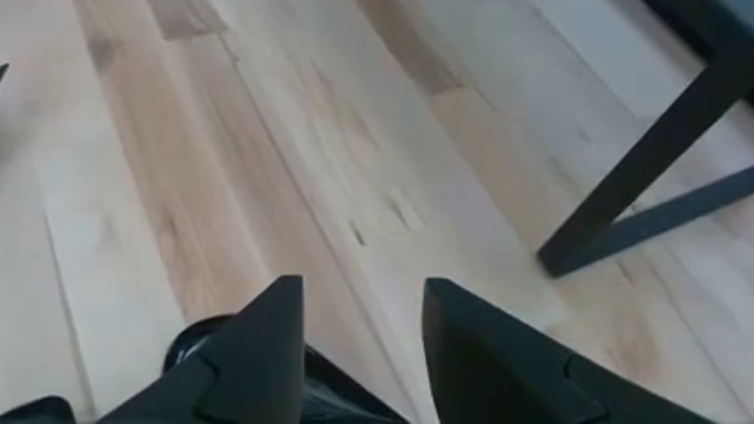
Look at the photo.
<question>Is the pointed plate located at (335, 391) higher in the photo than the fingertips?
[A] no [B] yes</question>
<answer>A</answer>
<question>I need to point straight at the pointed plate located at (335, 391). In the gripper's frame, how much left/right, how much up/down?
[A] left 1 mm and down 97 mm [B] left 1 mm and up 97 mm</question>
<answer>A</answer>
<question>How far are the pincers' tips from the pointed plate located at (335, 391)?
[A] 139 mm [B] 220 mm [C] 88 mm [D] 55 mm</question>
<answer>A</answer>
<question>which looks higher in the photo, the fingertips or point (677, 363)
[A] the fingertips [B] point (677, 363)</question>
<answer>A</answer>
